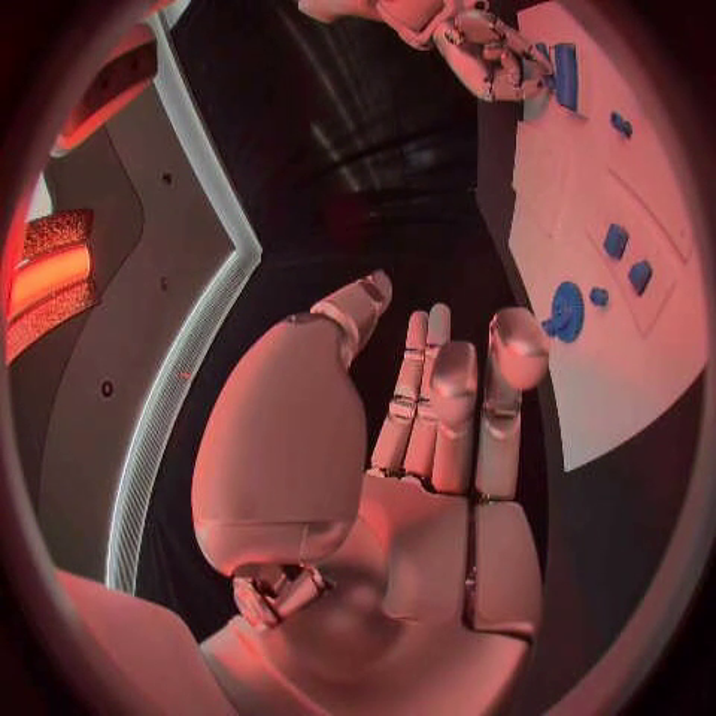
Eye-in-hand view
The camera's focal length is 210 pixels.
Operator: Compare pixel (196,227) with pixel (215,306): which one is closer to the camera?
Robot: The closer one is pixel (196,227).
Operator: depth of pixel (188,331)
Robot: Pixel (188,331) sits about 132 cm away.
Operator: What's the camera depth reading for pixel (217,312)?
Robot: The camera is 153 cm from pixel (217,312).
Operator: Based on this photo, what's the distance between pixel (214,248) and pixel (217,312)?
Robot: Looks like 46 cm.
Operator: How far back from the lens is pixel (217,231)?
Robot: The depth is 138 cm.
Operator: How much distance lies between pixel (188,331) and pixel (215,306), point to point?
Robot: Around 30 cm.
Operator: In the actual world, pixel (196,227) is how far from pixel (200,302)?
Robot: Close to 51 cm.
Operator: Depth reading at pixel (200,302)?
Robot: It's about 138 cm away.
